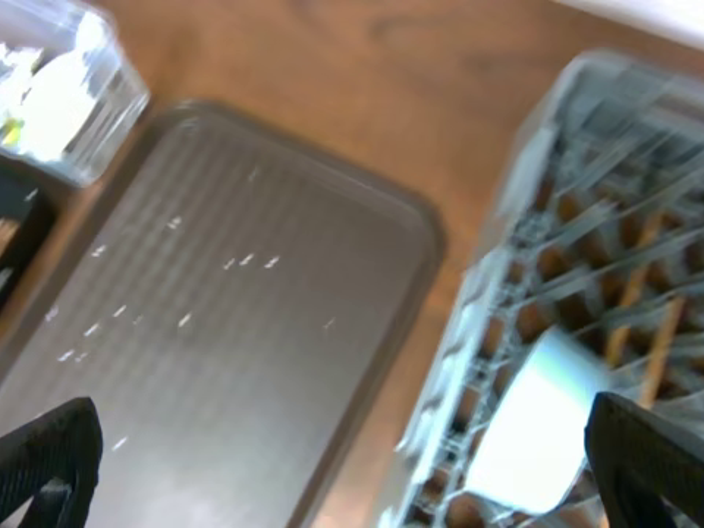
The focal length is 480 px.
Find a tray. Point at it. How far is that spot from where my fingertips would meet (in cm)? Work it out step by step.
Where the fingertips would meet: pixel (343, 436), depth ≈ 9.5 cm
Tray: pixel (223, 323), depth ≈ 41.1 cm
Ahead = object depth − fingertip depth = 41.1 − 9.5 = 31.6 cm
Right of the fingertips ≈ -10.4 cm
Down from the fingertips ≈ 1.9 cm
Distance = √(ahead² + right² + down²) = √(31.6² + (-10.4)² + 1.9²) = 33.3 cm
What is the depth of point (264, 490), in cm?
37.9
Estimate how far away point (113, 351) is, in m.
0.41
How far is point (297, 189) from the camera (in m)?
0.43
